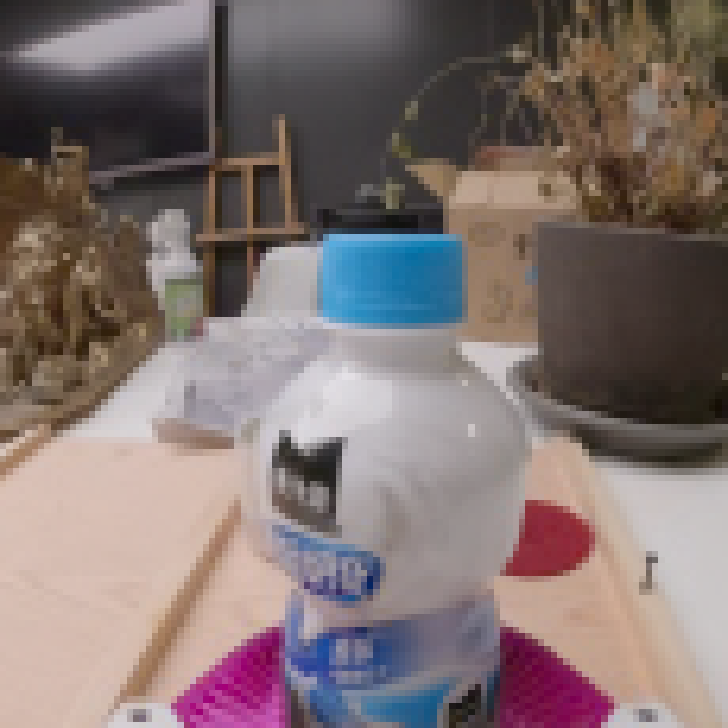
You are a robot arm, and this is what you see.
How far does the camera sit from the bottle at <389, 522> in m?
0.09
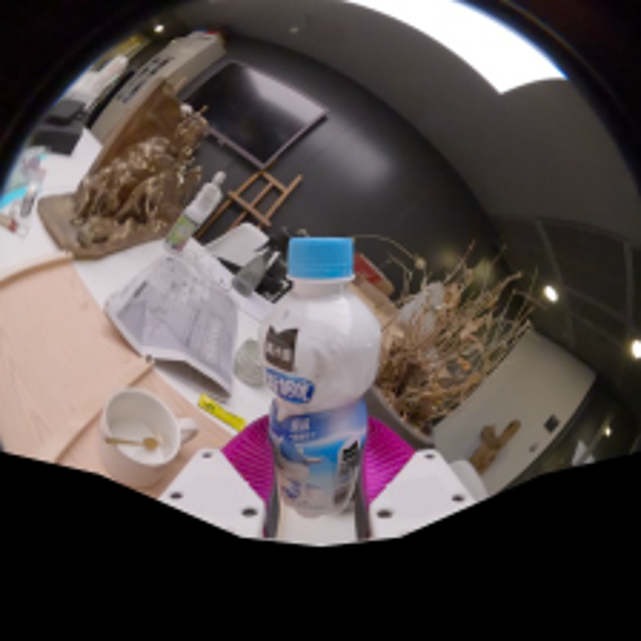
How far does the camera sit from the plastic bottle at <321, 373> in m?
0.09
